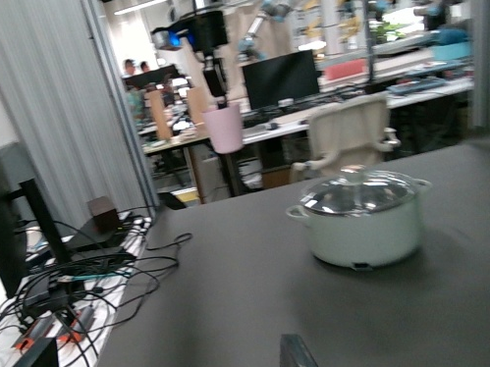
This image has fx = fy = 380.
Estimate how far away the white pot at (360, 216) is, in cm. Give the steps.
Physical size ≈ 20.9 cm
Edges: (345, 266), (365, 169)
Size in the image = √((365 − 345)² + (266 − 169)²) = 99 px
Distance = focal length × physical size ÷ size in the image = 380 × 20.9 ÷ 99 = 80.2 cm
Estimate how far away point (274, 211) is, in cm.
120.1
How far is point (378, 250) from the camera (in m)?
0.757
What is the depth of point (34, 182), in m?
0.992
